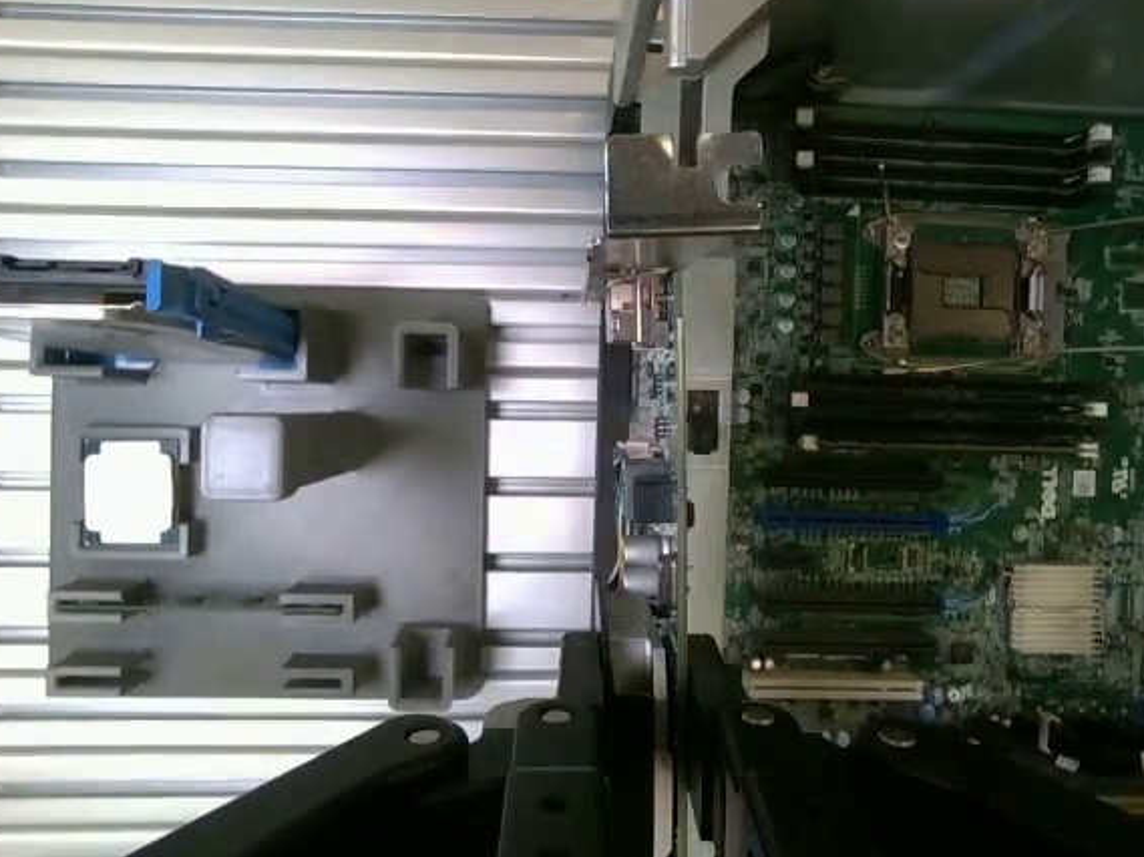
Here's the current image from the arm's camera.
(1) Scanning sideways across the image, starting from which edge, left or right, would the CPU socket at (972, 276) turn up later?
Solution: left
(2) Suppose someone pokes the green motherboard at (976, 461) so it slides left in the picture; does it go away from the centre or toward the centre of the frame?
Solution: toward the centre
